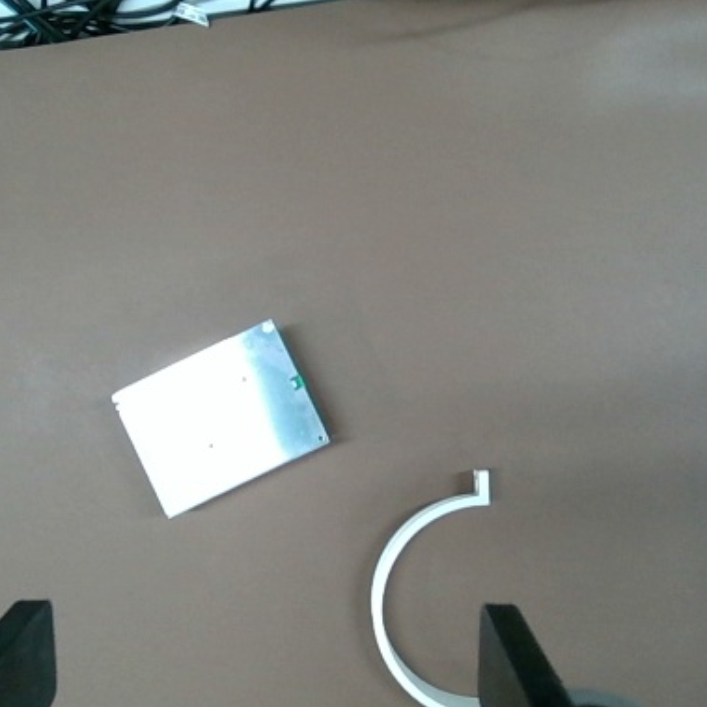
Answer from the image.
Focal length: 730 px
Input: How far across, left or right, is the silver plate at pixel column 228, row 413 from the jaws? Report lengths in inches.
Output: 2.0 in left
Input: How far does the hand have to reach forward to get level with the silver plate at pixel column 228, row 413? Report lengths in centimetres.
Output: 35.7 cm
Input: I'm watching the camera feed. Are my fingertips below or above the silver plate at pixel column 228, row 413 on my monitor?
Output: below
